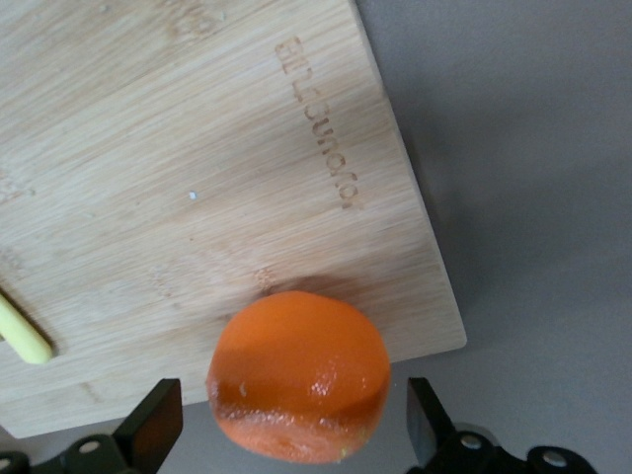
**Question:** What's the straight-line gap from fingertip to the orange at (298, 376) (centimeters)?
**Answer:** 3.2

